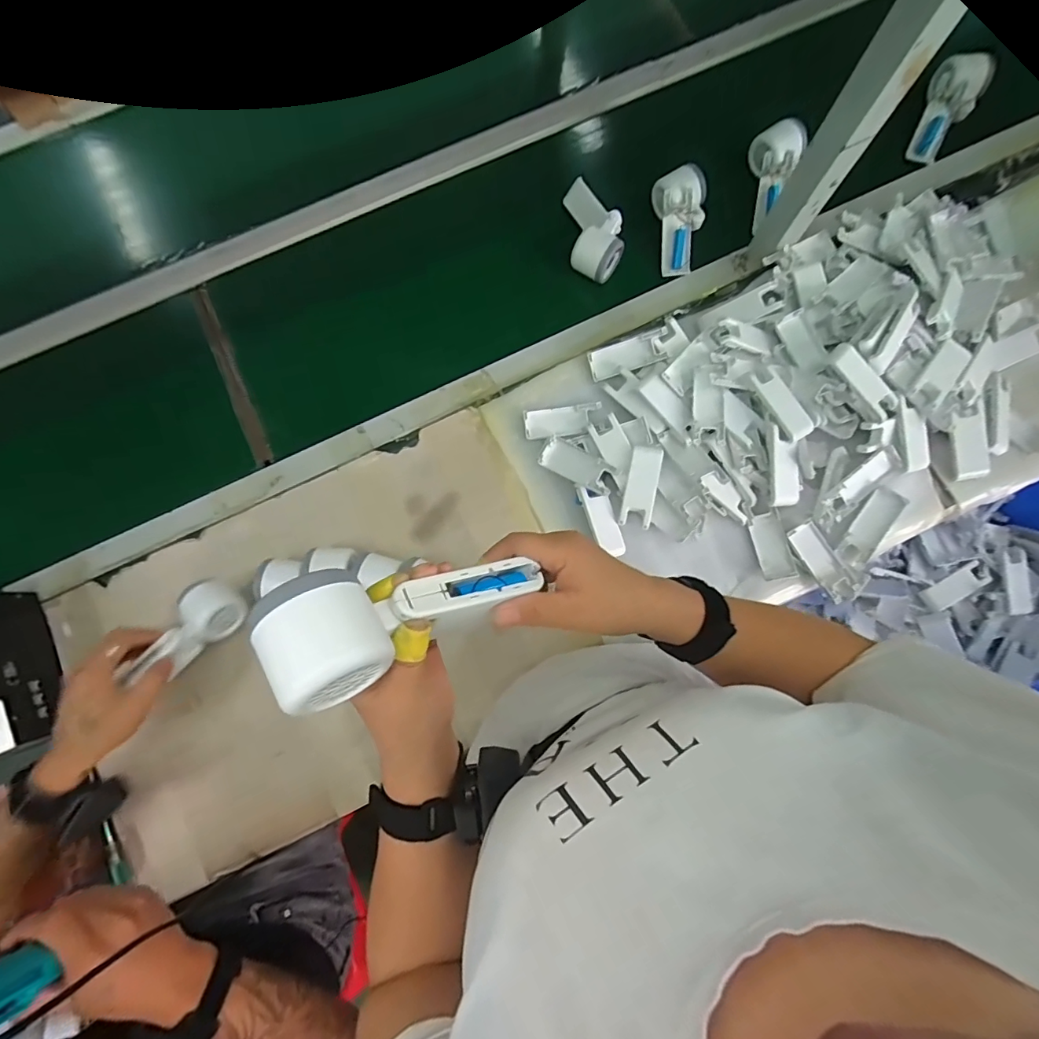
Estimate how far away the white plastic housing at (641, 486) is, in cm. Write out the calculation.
Edge pixels: (659, 446), (643, 526)
Physical size ≈ 10.5 cm
Apparent size = √((659 - 643)² + (526 - 446)²) = 82 px
Focal length ≈ 490 px
Distance from the camera = focal length × physical size / apparent size = 490 × 10.5 / 82 = 62.7 cm
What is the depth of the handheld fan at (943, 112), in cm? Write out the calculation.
Edge pixels: (979, 52), (908, 162)
Physical size ≈ 17.7 cm
Apparent size = √((979 - 908)² + (162 - 52)²) = 131 px
Distance from the camera = focal length × physical size / apparent size = 490 × 17.7 / 131 = 66.2 cm
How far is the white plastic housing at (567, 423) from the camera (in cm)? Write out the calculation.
Edge pixels: (523, 420), (602, 408)
Physical size ≈ 10.8 cm
Apparent size = √((602 - 523)² + (420 - 408)²) = 80 px
Distance from the camera = focal length × physical size / apparent size = 490 × 10.8 / 80 = 66.2 cm
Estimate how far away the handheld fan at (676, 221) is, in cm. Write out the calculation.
Edge pixels: (674, 169), (688, 274)
Physical size ≈ 14.6 cm
Apparent size = √((688 - 674)² + (274 - 169)²) = 106 px
Distance from the camera = focal length × physical size / apparent size = 490 × 14.6 / 106 = 67.5 cm
